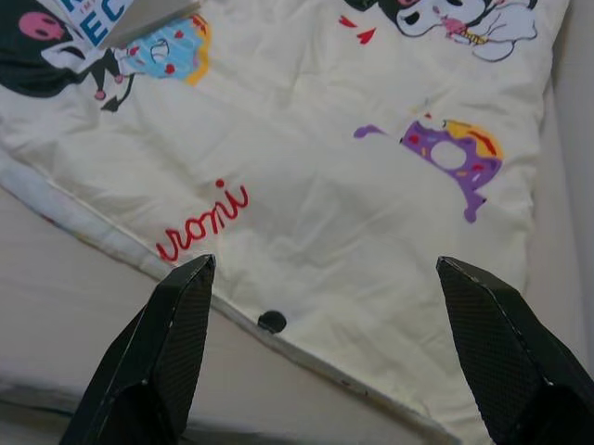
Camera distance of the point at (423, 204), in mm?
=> 307
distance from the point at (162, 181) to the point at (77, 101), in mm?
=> 129
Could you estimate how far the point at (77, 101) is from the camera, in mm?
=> 359
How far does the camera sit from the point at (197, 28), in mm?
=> 422
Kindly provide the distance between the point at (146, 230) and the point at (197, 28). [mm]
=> 249
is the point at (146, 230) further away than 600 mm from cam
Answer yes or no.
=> No.
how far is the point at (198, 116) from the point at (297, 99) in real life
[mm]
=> 97
